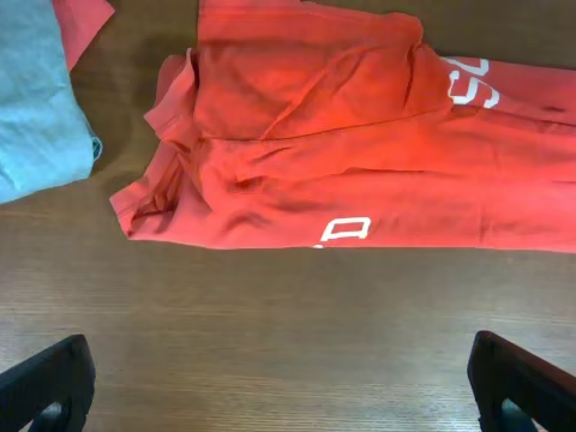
How far does the hand need to go straight ahead to be even with the orange-red T-shirt at pixel (x=351, y=142)? A rough figure will do. Write numbers in words.
Two hundred thirty-three millimetres

Relative to my gripper, is the orange-red T-shirt at pixel (x=351, y=142) on the left or the right?
Right

